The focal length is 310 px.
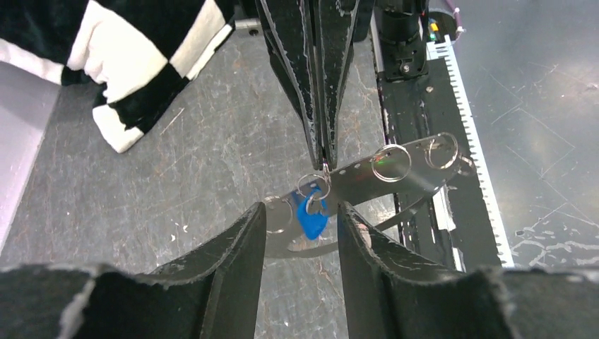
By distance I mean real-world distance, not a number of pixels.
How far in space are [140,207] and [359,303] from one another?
0.53m

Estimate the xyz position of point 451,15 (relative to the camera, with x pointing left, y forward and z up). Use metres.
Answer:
(-0.264, 0.543, 0.279)

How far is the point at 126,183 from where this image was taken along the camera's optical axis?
0.55 metres

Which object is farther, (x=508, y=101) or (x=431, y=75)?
(x=431, y=75)

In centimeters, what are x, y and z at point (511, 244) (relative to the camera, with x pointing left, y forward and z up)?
(-26.2, 38.4, -9.3)

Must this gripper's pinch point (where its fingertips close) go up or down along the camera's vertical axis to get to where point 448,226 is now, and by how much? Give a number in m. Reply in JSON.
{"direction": "down", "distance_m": 0.056}

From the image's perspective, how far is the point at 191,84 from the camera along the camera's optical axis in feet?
2.02

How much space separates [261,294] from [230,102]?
0.34 m

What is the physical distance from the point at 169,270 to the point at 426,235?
39.6 cm

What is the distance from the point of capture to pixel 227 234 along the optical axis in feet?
0.34

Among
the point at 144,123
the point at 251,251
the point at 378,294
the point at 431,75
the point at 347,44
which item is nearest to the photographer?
the point at 378,294

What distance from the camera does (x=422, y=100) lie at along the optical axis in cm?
48.9

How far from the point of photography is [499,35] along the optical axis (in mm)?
507

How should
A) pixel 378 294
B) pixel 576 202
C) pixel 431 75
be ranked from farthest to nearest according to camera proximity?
1. pixel 431 75
2. pixel 576 202
3. pixel 378 294

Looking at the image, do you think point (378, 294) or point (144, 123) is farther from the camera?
point (144, 123)

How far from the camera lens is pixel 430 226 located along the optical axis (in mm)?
414

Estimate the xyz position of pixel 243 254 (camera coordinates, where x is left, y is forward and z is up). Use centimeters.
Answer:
(1.9, 9.3, -2.6)

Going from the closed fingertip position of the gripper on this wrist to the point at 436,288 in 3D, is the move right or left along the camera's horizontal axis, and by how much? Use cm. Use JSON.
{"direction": "right", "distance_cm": 2.0}

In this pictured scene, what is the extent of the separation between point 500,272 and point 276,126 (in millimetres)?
512

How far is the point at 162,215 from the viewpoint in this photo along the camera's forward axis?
0.51 m

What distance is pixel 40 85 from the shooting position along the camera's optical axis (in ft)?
2.25

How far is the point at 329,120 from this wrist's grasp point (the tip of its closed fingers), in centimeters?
4.5

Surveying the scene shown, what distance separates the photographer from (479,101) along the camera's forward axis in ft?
1.54

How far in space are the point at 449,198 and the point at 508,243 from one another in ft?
0.28

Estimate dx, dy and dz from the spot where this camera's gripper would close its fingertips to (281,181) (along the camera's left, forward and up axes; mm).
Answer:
(34, 339, 1)

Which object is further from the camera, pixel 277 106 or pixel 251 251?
pixel 277 106

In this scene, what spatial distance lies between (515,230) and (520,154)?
11.1 cm
